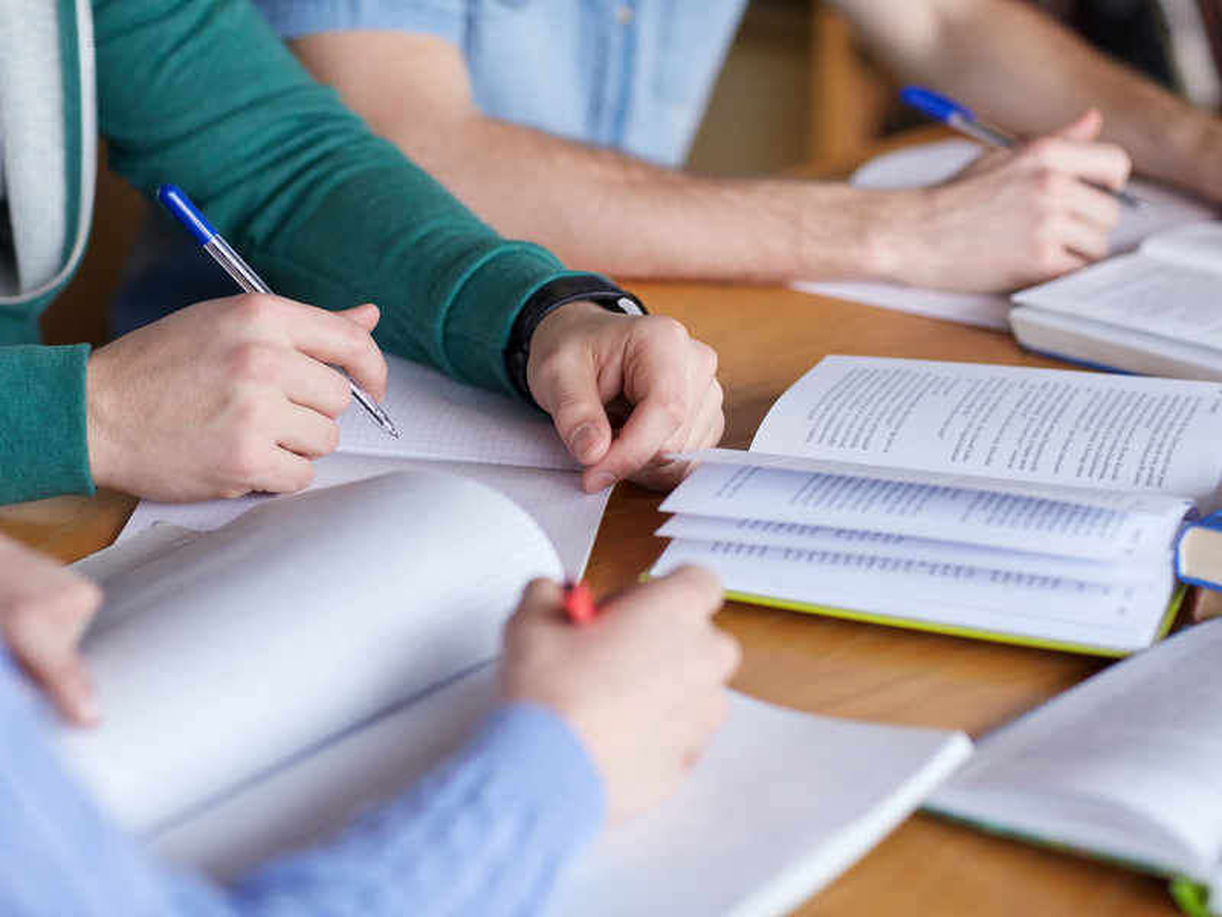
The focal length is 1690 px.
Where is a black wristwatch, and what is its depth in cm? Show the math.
Pixel: (553, 303)
Opposite edges: (504, 353), (610, 281)
Span in pixels = √((610 - 504)² + (353 - 281)²) = 128 px
True span ≈ 5.1 cm
Depth = focal length · true span / span in pixels = 1690 · 5.1 / 128 = 67.3 cm
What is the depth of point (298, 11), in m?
0.859
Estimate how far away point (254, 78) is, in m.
0.775
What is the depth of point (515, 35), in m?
0.980
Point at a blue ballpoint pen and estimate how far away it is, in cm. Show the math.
Pixel: (249, 280)
Opposite edges: (161, 188), (396, 436)
Span in pixels = √((396 - 161)² + (436 - 188)²) = 342 px
True span ≈ 12.9 cm
Depth = focal length · true span / span in pixels = 1690 · 12.9 / 342 = 63.7 cm
